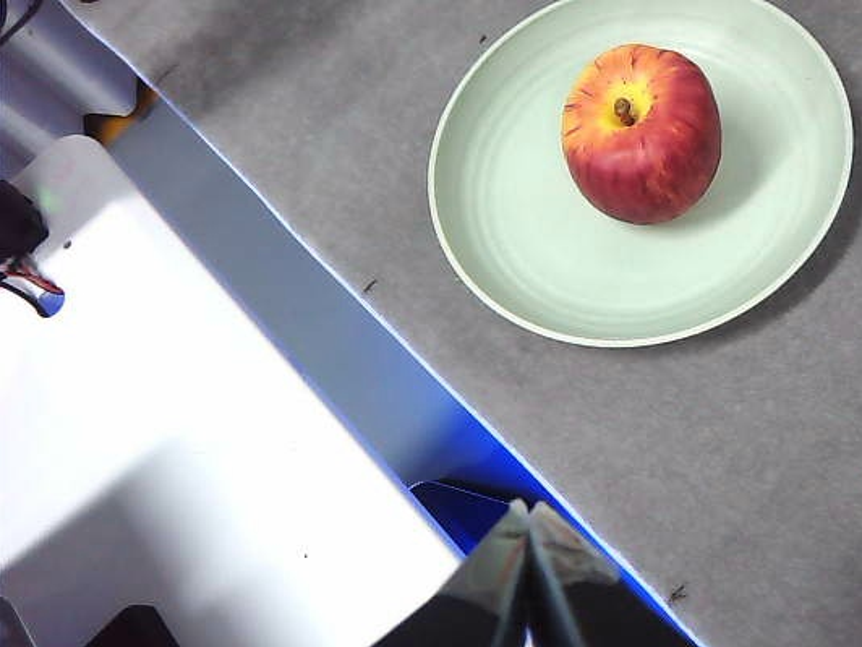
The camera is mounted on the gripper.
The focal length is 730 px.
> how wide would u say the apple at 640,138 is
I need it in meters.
0.067 m
